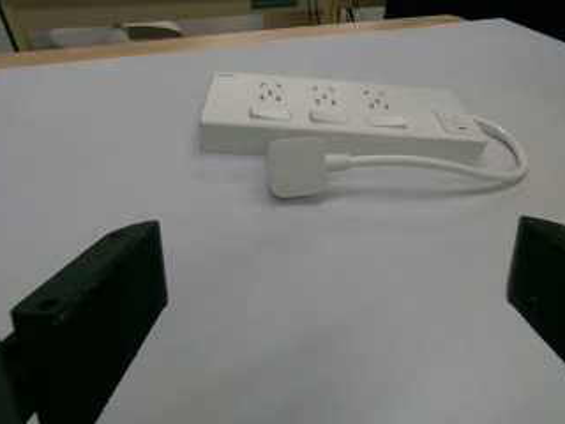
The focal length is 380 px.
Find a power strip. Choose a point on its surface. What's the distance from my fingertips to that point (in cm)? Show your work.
Where the fingertips would meet: at (329, 237), depth: about 11.4 cm
Power strip: at (368, 119), depth: about 28.8 cm
Ahead = object depth - fingertip depth = 28.8 - 11.4 = 17.4 cm
Right of the fingertips: about 4.4 cm
Down from the fingertips: about -7.7 cm
Total distance = sqrt(ahead^2 + right^2 + down^2) = sqrt(17.4^2 + 4.4^2 + (-7.7)^2) = 19.5 cm
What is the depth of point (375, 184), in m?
0.271
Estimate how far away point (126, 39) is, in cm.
166.3
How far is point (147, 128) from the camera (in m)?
0.295
